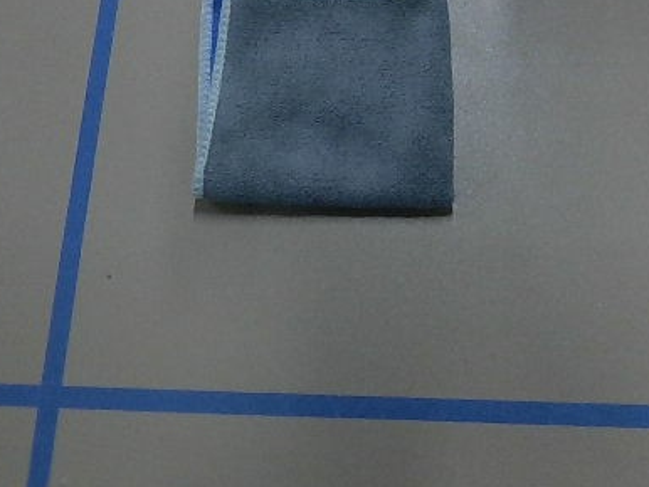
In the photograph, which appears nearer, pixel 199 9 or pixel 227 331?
pixel 227 331

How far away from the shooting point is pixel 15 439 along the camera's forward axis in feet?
1.206

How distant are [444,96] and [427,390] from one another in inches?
5.43

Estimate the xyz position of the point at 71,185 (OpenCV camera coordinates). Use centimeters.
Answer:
(-12.6, -2.9, 39.2)

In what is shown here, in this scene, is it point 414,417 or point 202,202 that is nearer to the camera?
point 414,417

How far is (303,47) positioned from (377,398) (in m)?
0.174

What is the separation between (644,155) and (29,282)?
0.997 feet

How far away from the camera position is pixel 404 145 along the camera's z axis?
0.369 m

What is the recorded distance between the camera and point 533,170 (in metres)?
0.373

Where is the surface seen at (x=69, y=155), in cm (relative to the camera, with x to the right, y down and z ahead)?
(-12.8, -4.5, 39.5)

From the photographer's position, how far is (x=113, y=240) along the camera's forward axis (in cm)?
38.4

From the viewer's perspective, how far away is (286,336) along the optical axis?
0.366 metres

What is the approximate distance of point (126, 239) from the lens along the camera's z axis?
0.383 meters

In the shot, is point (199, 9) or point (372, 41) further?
point (199, 9)

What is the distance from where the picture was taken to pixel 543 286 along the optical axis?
36.1 centimetres

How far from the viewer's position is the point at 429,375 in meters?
0.357

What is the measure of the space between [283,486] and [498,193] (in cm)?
16.7

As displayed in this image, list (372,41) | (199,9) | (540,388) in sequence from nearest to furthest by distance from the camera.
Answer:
1. (540,388)
2. (372,41)
3. (199,9)

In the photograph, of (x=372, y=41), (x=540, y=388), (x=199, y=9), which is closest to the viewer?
(x=540, y=388)

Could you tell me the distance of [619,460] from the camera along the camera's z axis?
342 millimetres

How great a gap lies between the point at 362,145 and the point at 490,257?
8.1cm

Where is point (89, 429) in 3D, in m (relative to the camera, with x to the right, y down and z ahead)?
(-0.107, 0.084, 0.366)
